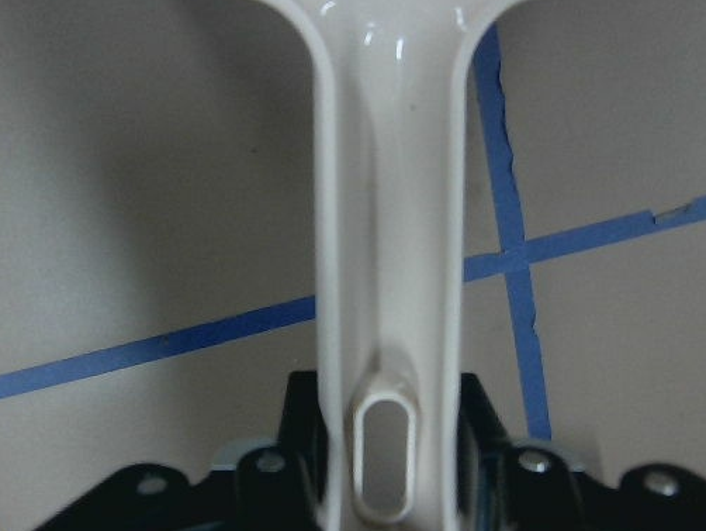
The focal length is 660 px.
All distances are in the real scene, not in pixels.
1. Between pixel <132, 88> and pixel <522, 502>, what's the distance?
Close to 0.182 m.
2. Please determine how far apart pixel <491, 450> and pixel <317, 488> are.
roughly 0.039 m
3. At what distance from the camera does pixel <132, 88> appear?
Looks like 0.219 m.
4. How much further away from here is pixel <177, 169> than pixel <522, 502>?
It's 0.131 m deeper.
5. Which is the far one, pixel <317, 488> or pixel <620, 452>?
The farther one is pixel <620, 452>.
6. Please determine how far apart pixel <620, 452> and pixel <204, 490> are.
Around 0.234 m, point to point.
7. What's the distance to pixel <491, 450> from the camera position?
Approximately 0.121 m.
